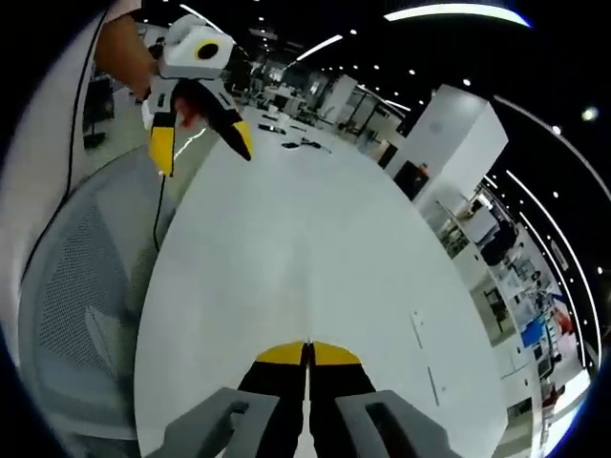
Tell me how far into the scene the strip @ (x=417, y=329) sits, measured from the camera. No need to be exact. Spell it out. forty-three centimetres
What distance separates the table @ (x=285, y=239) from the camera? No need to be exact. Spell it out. forty-five centimetres
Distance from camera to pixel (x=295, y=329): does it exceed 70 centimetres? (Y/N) N
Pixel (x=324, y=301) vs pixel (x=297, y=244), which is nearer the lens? pixel (x=324, y=301)
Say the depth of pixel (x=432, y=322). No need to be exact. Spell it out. forty-eight centimetres
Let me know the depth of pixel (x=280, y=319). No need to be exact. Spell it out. thirty-one centimetres
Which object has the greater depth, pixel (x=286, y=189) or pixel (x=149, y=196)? pixel (x=286, y=189)
